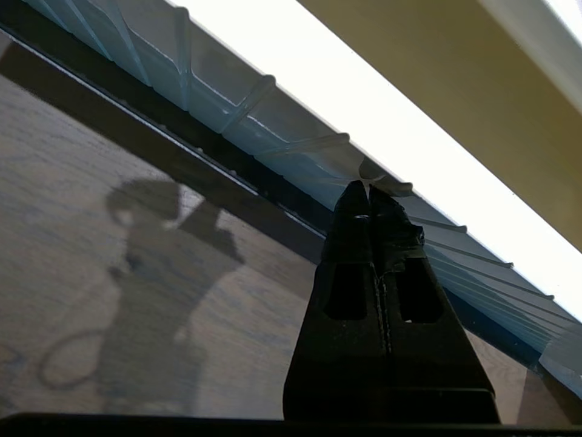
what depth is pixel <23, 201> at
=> 464 millimetres.
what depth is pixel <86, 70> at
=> 464 millimetres.
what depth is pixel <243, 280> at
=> 534 millimetres.
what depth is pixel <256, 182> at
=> 523 millimetres.
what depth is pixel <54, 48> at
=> 454 millimetres.
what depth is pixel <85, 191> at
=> 477 millimetres.
